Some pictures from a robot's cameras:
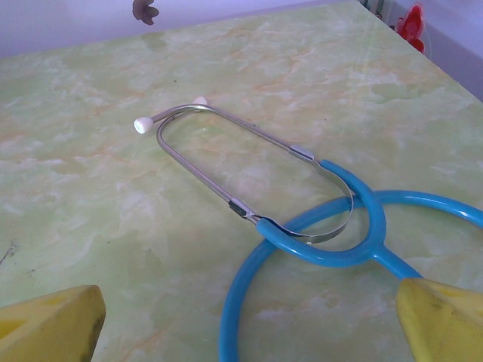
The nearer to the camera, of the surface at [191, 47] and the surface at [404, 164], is the surface at [404, 164].
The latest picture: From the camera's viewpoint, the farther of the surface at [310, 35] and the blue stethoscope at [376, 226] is the surface at [310, 35].
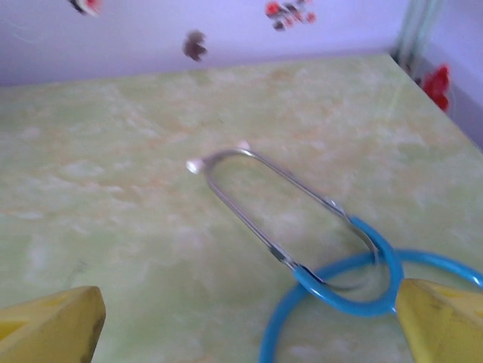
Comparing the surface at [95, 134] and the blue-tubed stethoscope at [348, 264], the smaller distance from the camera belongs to the blue-tubed stethoscope at [348, 264].
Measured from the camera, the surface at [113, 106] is 0.359 m away.
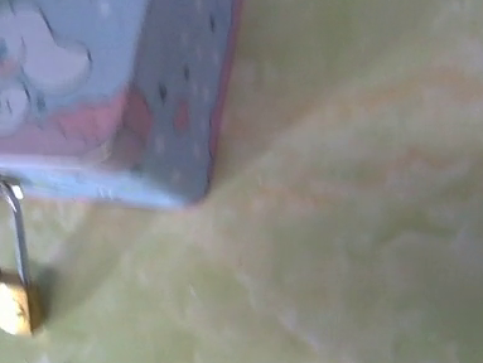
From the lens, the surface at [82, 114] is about 0.167 m away.
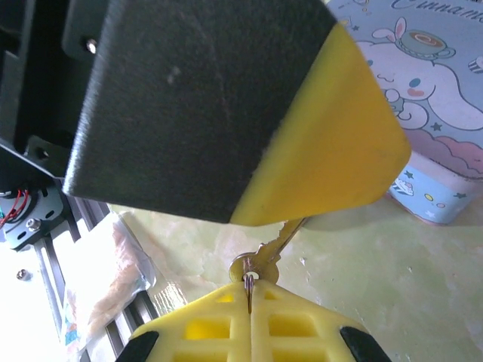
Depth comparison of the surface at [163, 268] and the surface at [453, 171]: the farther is the surface at [163, 268].
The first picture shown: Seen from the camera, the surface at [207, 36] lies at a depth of 0.352 m.
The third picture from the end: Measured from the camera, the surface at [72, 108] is 0.362 m away.
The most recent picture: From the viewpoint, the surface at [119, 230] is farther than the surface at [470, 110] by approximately 0.104 m.
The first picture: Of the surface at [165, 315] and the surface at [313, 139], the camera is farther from the surface at [313, 139].
